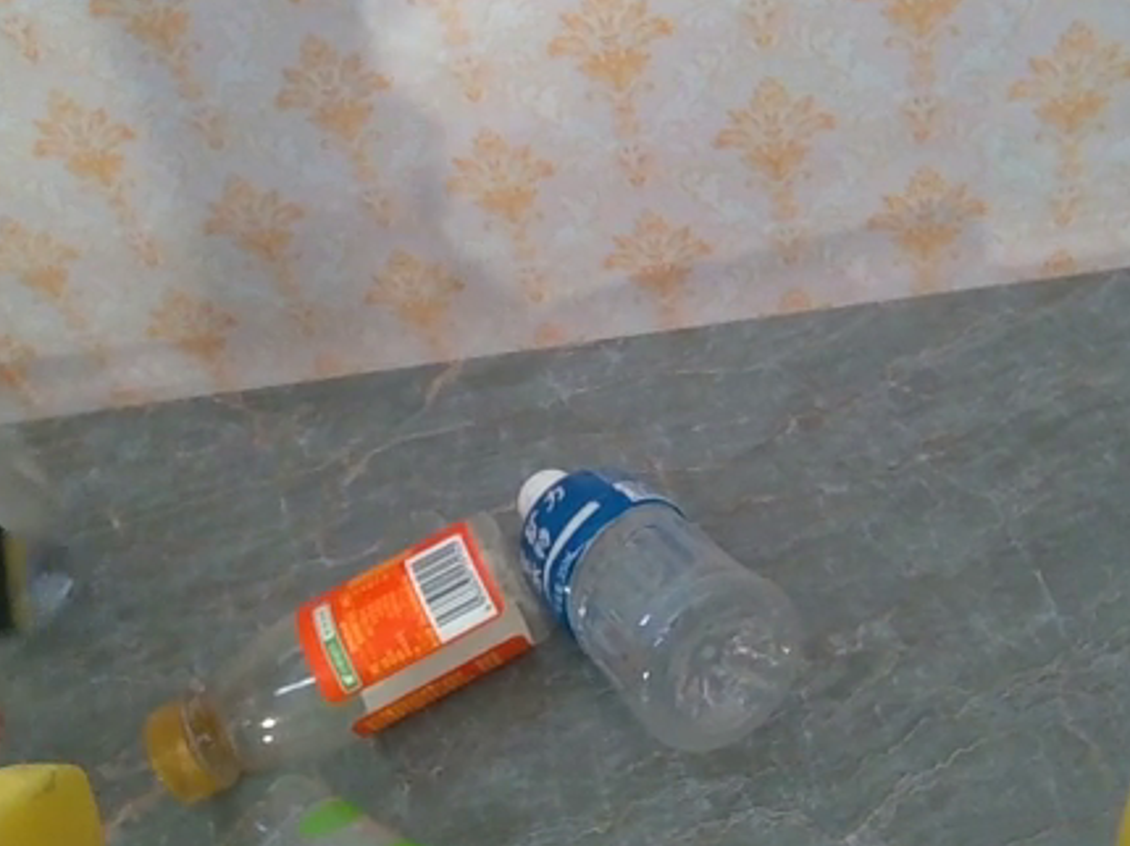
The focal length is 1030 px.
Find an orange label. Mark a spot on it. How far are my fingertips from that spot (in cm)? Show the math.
Where the fingertips would meet: at (608, 811), depth ≈ 9.3 cm
Orange label: at (427, 597), depth ≈ 38.7 cm
Forward = object depth - fingertip depth = 38.7 - 9.3 = 29.4 cm
Right of the fingertips ≈ -6.7 cm
Down from the fingertips ≈ 3.0 cm
Total distance = √(forward² + right² + down²) = √(29.4² + (-6.7)² + 3.0²) = 30.3 cm
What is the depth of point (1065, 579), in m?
0.402
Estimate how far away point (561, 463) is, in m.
0.514
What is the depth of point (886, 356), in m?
0.519
